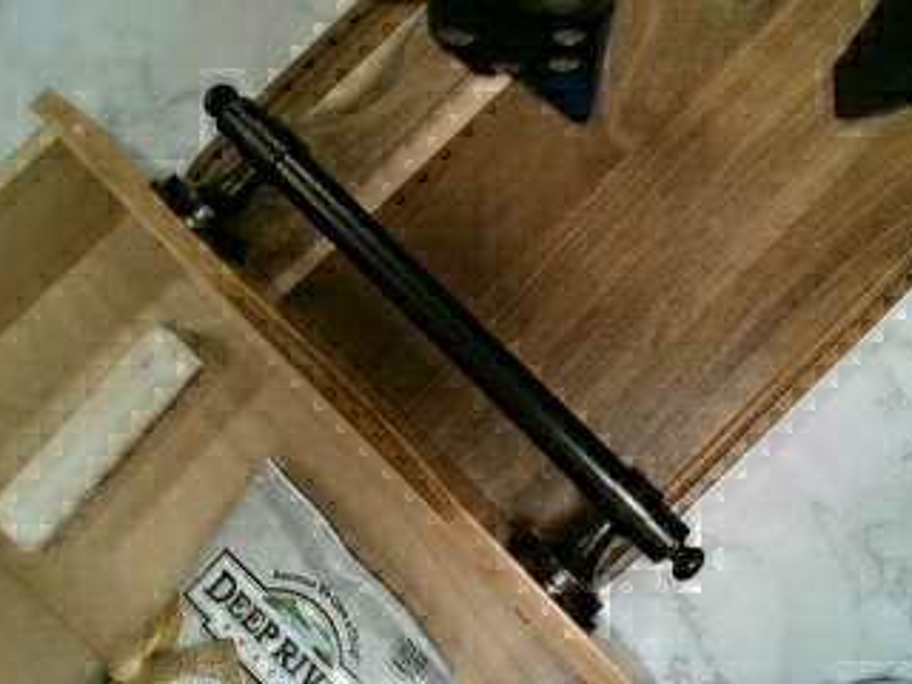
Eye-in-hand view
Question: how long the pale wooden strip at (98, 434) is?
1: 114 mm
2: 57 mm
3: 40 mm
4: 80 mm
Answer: 1

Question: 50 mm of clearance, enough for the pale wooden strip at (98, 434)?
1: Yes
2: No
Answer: 1

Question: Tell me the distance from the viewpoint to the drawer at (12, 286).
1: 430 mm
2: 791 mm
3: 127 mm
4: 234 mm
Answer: 1

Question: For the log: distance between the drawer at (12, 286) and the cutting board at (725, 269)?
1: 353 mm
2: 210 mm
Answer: 1

